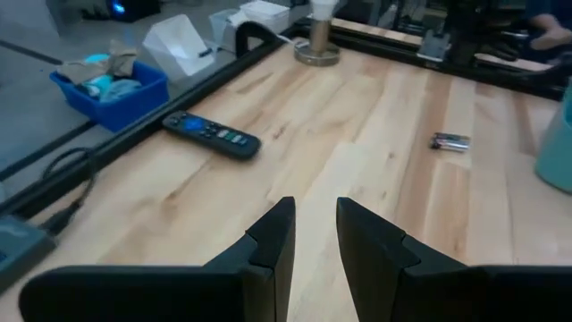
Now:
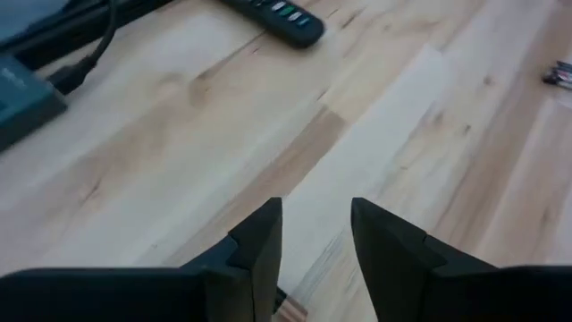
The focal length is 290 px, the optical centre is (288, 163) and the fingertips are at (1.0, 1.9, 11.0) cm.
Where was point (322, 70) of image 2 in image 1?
[264, 173]
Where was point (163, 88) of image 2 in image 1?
[139, 212]
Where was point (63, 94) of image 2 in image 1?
[53, 236]
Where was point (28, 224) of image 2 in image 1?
out of view
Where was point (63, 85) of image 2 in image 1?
[55, 228]
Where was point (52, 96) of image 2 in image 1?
[45, 239]
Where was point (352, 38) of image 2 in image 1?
[284, 145]
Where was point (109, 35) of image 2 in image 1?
[92, 177]
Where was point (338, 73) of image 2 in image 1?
[277, 174]
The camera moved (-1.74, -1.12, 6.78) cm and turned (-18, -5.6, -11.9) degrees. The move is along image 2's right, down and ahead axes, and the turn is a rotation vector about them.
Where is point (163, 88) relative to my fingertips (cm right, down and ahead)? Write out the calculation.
Match in image 1: (139, 212)
Lens distortion: small, but there's too little parallax to triangulate reliably
Depth by eye: about 25.3 cm
Right of the camera: about -11.0 cm
Down from the camera: about -6.7 cm
From the fingertips = (right, down, depth) - fingertips = (-11.0, -6.7, 25.3) - (1.0, 1.9, 11.0) = (-12.0, -8.6, 14.3) cm
Would closing now pinch that exact spot? no
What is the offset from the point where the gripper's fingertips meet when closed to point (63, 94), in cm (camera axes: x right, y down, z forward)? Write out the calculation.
Match in image 1: (53, 236)
Lens distortion: small
Corrected for the turn = (53, 236) rotated by (18, 5.6, 11.9) degrees = (97, 99)
Parallax in x = 97 - 63 = 34 px
Pixels from centre = 97 - 288 = -191 px
Depth = (focal length * move right - pixels from centre * move ahead) / parallax = (290 * (-1.74) - (-191) * 6.78) / 34 = (-504.6 - (-1294.98)) / 34 = 790.38 / 34 = 23.2 cm
Right of the camera: about -18.3 cm
Down from the camera: about -5.6 cm
From the fingertips = (right, down, depth) - fingertips = (-18.3, -5.6, 23.2) - (1.0, 1.9, 11.0) = (-19.3, -7.5, 12.2) cm
Would closing now pinch that exact spot? no
